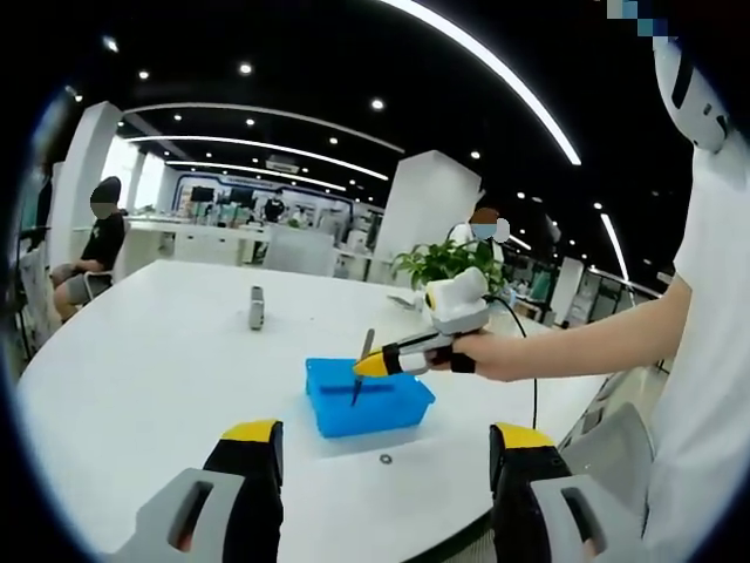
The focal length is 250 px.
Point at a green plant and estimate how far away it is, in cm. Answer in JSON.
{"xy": [430, 263], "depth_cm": 81.9}
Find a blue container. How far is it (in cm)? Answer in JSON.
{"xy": [402, 411], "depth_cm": 31.4}
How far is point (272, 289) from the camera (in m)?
0.80
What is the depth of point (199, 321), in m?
0.43
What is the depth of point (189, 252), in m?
1.91
